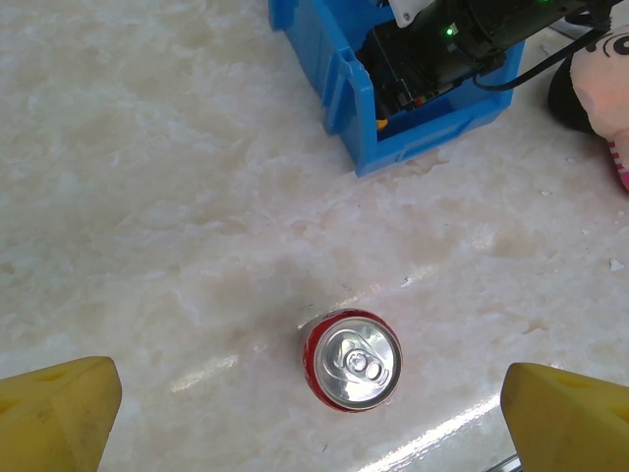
For the pink plush doll at (600, 71) to get to the red metal can at (352, 351), it must be dragged across the image to the left.
the depth move for the red metal can at (352, 351) to reach the pink plush doll at (600, 71), relative to the camera, is farther
the on-screen vertical direction for getting the pink plush doll at (600, 71) to the red metal can at (352, 351) is down
